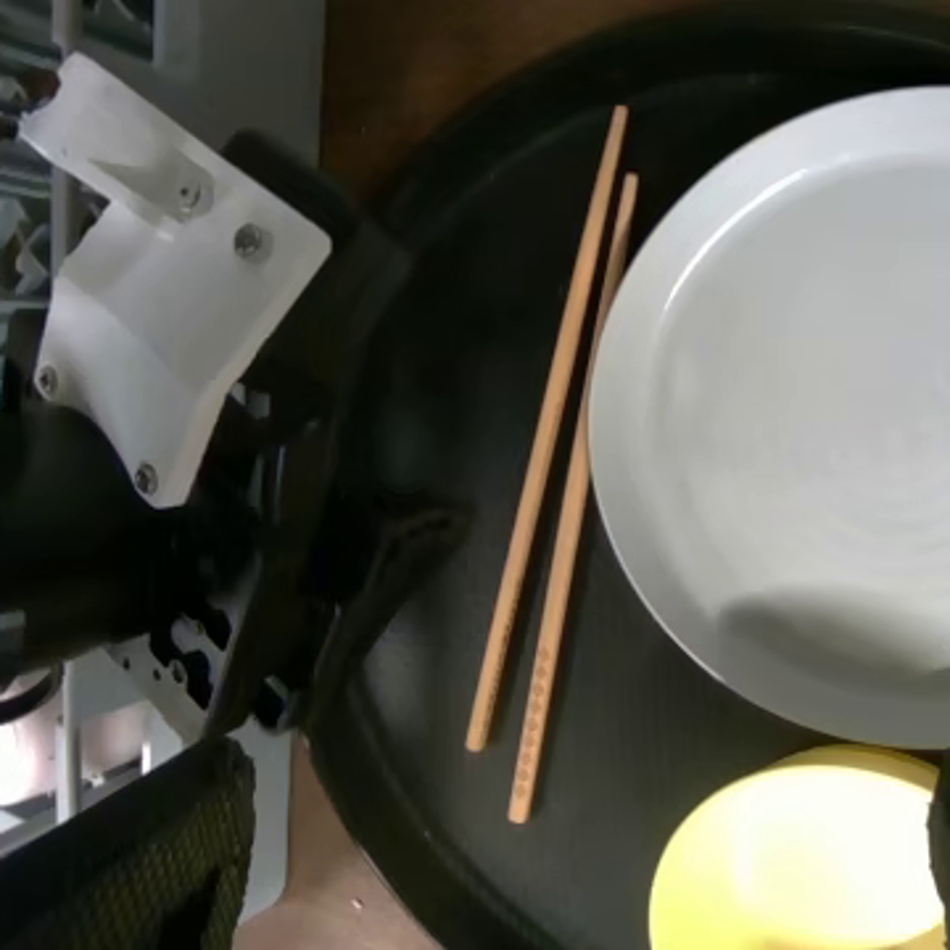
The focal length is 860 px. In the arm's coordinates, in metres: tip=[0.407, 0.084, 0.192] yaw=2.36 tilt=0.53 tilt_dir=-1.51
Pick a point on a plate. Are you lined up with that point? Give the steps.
Plate: at (935, 397)
Spot straight below the gripper: (834, 534)
Offset right in the picture ≈ 0.028 m
Offset up in the picture ≈ 0.043 m
Picture right, in the arm's axes = (cos(yaw), sin(yaw)) = (cos(2.36), sin(2.36)) = (-0.710, 0.704)
Picture up, in the arm's axes = (-sin(yaw), cos(yaw)) = (-0.704, -0.710)
Move = offset right × picture right + offset up × picture up = 0.028 × (-0.710, 0.704) + 0.043 × (-0.704, -0.710) = (-0.050, -0.011) m
Goal = tip + move = (0.407, 0.084) + (-0.050, -0.011) = (0.357, 0.073) m
Distance to move = √((-0.050)² + (-0.011)²) = 0.051 m
Lined up (within 0.02 m)? 0.051 ≥ 0.02, so no
